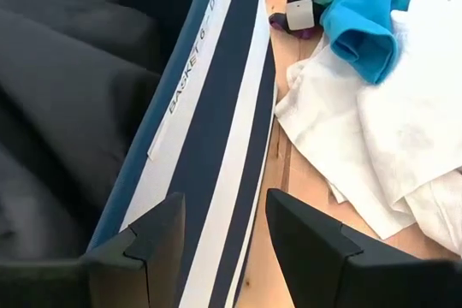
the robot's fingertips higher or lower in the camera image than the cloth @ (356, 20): Lower.
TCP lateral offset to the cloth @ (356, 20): 16.2cm right.
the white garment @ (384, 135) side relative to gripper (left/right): Right.
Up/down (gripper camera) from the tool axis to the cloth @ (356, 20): Up.
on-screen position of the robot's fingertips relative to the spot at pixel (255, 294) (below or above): Above.
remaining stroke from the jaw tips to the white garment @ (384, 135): 19.2cm.
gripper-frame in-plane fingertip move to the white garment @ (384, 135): 18.6cm right / 2.5cm down.
